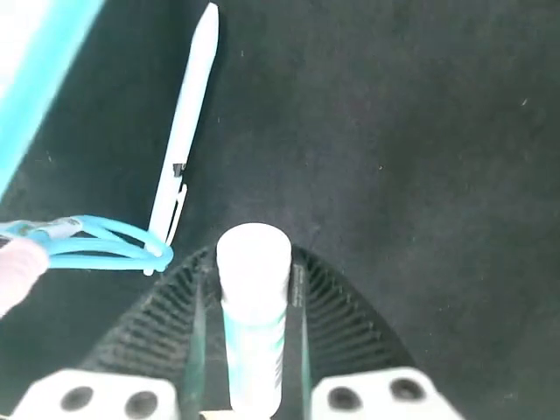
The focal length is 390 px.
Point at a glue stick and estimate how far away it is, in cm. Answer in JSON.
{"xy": [253, 297], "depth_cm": 11.9}
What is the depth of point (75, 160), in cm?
21.5
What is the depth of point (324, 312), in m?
0.102
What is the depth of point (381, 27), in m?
0.189
